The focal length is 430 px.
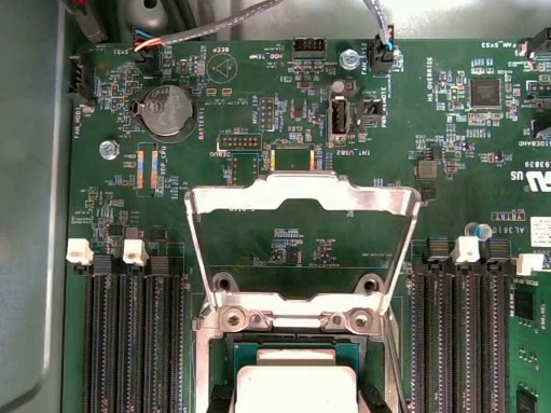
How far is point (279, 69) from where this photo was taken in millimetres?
171

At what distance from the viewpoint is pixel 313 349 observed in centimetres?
15.3

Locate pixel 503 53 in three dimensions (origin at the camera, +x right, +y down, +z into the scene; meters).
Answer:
(0.088, -0.059, 0.170)

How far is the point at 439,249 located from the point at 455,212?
0.085 feet

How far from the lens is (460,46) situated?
0.170 m

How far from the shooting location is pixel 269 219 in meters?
0.165

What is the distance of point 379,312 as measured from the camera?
0.512 ft

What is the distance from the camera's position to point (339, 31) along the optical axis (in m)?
0.187

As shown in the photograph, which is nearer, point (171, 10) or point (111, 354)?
point (111, 354)

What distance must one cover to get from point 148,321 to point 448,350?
0.112m

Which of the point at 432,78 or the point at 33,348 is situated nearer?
the point at 33,348

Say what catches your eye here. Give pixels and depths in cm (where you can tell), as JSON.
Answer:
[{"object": "green motherboard", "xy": [244, 82], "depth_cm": 17.1}, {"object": "cpu cover", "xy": [303, 192]}]

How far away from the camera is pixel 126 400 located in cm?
15.7

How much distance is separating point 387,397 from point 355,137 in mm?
99

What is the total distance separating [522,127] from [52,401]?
0.208m

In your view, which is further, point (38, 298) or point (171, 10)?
point (171, 10)

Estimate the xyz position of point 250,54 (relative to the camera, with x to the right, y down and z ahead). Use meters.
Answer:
(-0.010, -0.060, 0.172)

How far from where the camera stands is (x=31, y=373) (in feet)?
0.477
